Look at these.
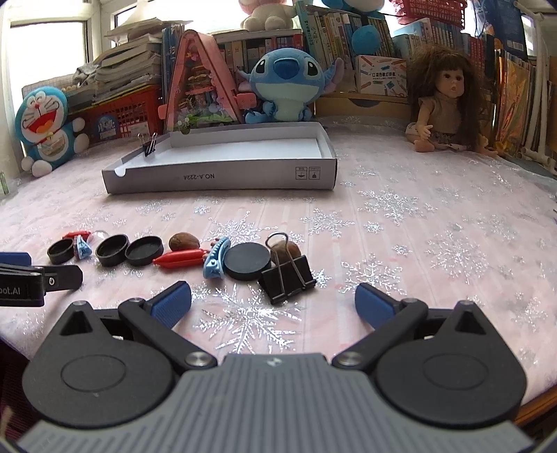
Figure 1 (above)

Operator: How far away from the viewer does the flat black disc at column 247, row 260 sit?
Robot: 7.0 inches
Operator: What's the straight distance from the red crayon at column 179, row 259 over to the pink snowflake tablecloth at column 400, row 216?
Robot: 7.9 inches
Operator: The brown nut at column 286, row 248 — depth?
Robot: 6.7 inches
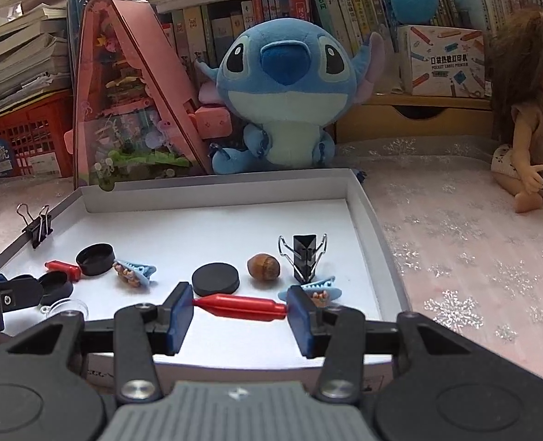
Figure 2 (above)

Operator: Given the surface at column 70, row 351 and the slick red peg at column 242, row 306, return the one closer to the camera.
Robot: the surface at column 70, row 351
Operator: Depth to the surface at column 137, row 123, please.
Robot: 13.9 inches
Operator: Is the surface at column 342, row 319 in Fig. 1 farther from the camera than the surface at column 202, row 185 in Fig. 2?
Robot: no
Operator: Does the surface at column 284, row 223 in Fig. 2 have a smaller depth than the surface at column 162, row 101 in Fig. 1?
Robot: yes
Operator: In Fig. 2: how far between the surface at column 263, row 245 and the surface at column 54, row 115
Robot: 15.0 inches
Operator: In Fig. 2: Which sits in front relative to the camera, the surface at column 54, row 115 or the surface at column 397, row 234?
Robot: the surface at column 397, row 234
